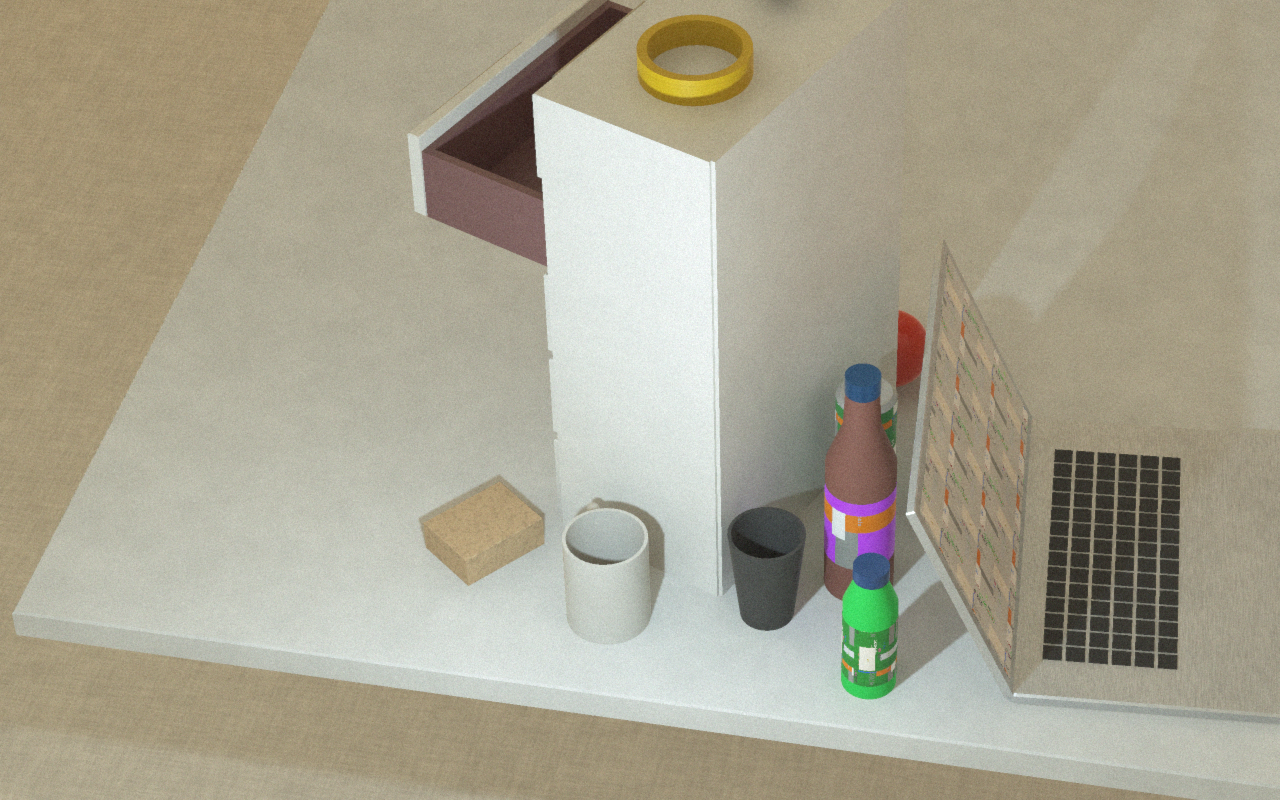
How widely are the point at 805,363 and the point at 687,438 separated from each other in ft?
0.447

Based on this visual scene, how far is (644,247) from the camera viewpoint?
2.518m

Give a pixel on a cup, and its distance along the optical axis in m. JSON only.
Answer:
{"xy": [766, 565], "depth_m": 2.624}

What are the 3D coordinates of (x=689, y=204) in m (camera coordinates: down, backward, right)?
(-0.152, -2.458, 0.038)

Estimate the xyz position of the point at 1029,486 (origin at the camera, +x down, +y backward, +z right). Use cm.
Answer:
(7.6, -279.7, 34.4)

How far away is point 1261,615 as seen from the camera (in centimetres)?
266.7

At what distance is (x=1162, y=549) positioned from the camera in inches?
107.47

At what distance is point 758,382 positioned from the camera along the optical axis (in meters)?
2.625

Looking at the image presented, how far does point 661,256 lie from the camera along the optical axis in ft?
8.243

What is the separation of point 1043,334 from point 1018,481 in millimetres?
244

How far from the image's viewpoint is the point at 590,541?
8.834 ft

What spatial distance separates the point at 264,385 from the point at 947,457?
0.698 metres

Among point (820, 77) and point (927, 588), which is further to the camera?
point (927, 588)

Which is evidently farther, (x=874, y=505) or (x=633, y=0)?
(x=633, y=0)

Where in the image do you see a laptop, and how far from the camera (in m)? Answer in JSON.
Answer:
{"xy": [1094, 539], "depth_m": 2.742}

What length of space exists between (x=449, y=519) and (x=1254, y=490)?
70.6 cm

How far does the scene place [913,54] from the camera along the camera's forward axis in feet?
10.913

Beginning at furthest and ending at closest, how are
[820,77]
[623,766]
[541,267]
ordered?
1. [623,766]
2. [541,267]
3. [820,77]

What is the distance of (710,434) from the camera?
2602mm
